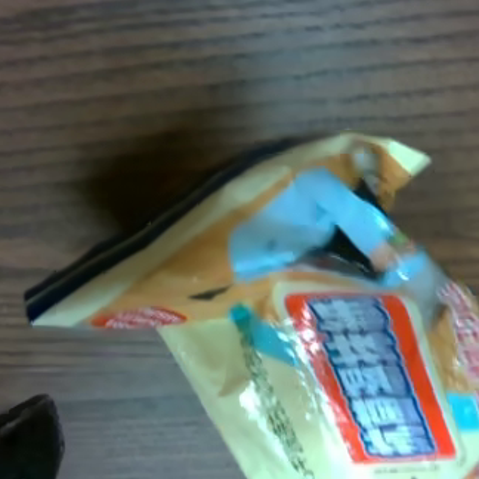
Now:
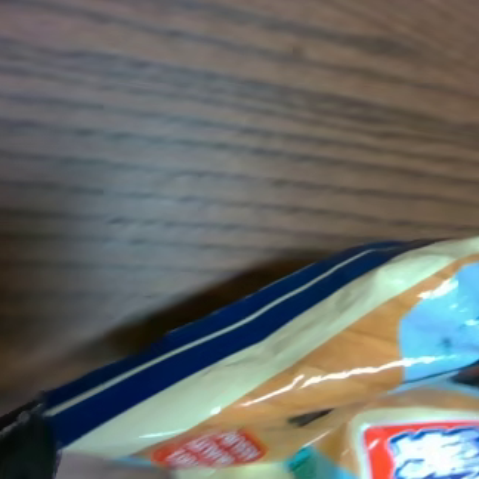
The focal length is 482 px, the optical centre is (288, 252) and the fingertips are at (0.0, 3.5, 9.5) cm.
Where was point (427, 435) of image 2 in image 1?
[335, 301]
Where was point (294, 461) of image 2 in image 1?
[239, 317]
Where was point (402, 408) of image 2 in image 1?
[302, 282]
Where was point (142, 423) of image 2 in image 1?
[70, 309]
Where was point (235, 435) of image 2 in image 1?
[151, 309]
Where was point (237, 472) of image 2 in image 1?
[194, 326]
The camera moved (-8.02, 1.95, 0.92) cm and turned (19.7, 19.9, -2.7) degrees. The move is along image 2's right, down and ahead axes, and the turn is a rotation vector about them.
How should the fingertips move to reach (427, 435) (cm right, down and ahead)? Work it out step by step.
In image 1: (335, 301)
Lens distortion: small
Without the rotation = (335, 301) rotated by (-19.7, -19.9, 2.7) degrees = (152, 486)
Parallax in x = 152 - 427 = -275 px
Pixels from centre = 152 - 288 = -136 px
Depth = (focal length * move right - pixels from centre * move ahead) / parallax = (482 * (-8.02) - (-136) * 0.92) / (-275) = (-3865.64 - (-125.12)) / (-275) = -3740.52 / (-275) = 13.6 cm
Right of the camera = (x - centre x) * depth / focal length = (427 - 288) * 13.6 / 482 = 3.9 cm
Down from the camera = (y - centre y) * depth / focal length = (435 - 252) * 13.6 / 482 = 5.2 cm
From the fingertips = (right, down, depth) - fingertips = (3.9, 5.2, 13.6) - (0.0, 3.5, 9.5) = (3.9, 1.7, 4.1) cm
Is that point where the fingertips would close? no
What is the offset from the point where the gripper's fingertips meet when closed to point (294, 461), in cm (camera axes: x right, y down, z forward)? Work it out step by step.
In image 1: (239, 317)
Lens distortion: small
Without the rotation = (239, 317) rotated by (-19.7, -19.9, 2.7) degrees = (27, 515)
Parallax in x = 27 - 294 = -267 px
Pixels from centre = 27 - 288 = -261 px
Depth = (focal length * move right - pixels from centre * move ahead) / parallax = (482 * (-8.02) - (-261) * 0.92) / (-267) = (-3865.64 - (-240.12)) / (-267) = -3625.52 / (-267) = 13.6 cm
Right of the camera = (x - centre x) * depth / focal length = (294 - 288) * 13.6 / 482 = 0.2 cm
Down from the camera = (y - centre y) * depth / focal length = (461 - 252) * 13.6 / 482 = 5.9 cm
From the fingertips = (right, down, depth) - fingertips = (0.2, 5.9, 13.6) - (0.0, 3.5, 9.5) = (0.2, 2.4, 4.1) cm
Is that point where the fingertips would close? no
